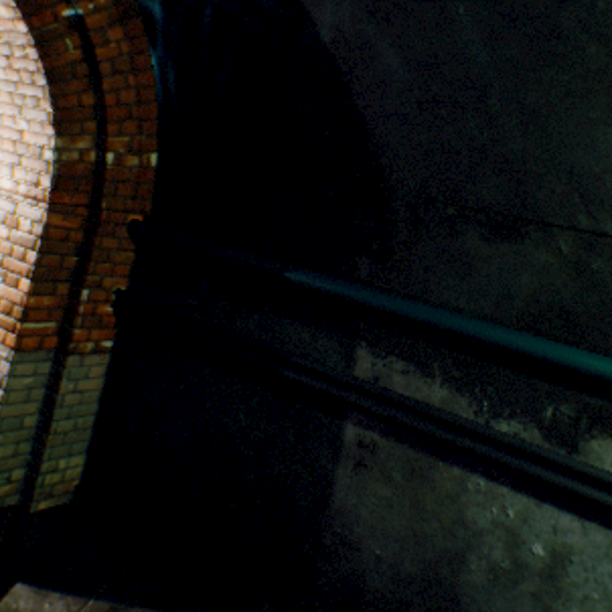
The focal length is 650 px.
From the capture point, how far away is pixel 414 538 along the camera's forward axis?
3.65 meters

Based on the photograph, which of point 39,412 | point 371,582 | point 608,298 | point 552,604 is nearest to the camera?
point 608,298

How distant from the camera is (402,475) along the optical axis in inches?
145

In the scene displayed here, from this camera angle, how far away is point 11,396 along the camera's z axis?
4642 mm

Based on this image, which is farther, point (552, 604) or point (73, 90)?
point (73, 90)

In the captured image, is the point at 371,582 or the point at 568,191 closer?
the point at 568,191

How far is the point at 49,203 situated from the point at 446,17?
2.83 metres

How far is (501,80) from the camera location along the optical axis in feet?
9.69

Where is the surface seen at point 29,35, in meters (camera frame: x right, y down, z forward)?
(-1.65, -1.66, 3.95)

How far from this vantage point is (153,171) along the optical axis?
4720 millimetres

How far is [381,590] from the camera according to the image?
3766 millimetres

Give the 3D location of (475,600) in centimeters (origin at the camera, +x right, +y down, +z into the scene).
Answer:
(89, 148, 345)

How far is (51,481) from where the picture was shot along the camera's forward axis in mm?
4917

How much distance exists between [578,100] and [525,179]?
0.47 meters

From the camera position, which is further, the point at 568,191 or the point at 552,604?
the point at 552,604

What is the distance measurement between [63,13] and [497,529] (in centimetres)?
391

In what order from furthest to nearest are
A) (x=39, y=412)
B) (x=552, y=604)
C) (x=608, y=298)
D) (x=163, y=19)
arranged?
(x=39, y=412) → (x=163, y=19) → (x=552, y=604) → (x=608, y=298)

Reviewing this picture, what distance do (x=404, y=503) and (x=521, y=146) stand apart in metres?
2.03

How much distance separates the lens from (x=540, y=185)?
3062mm

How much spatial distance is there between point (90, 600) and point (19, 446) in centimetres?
112

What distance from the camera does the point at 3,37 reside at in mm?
4139

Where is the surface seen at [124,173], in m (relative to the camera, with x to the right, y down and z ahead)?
(-1.23, -0.94, 4.56)

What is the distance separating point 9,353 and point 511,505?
3.31 metres
